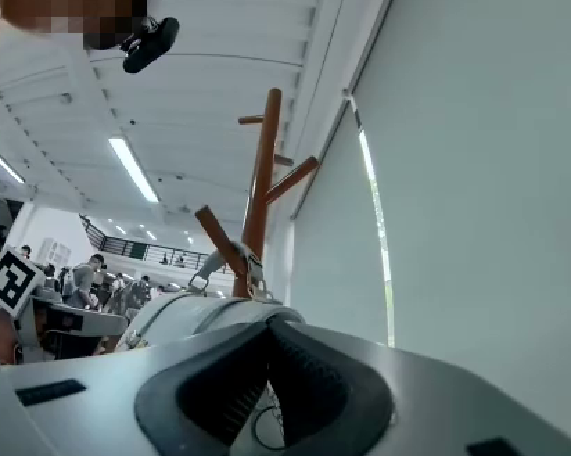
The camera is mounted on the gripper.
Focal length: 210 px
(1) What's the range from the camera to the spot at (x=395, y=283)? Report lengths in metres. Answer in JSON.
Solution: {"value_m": 0.65}
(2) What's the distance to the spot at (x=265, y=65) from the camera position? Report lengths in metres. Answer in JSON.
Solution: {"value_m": 1.32}
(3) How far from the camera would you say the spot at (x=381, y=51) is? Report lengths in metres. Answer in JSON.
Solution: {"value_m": 0.80}
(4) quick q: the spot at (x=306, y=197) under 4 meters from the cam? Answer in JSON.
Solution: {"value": true}
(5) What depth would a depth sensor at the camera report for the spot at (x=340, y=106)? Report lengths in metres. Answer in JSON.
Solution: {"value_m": 1.28}
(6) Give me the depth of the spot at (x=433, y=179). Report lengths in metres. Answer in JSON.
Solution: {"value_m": 0.54}
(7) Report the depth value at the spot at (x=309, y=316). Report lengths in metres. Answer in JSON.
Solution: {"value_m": 1.47}
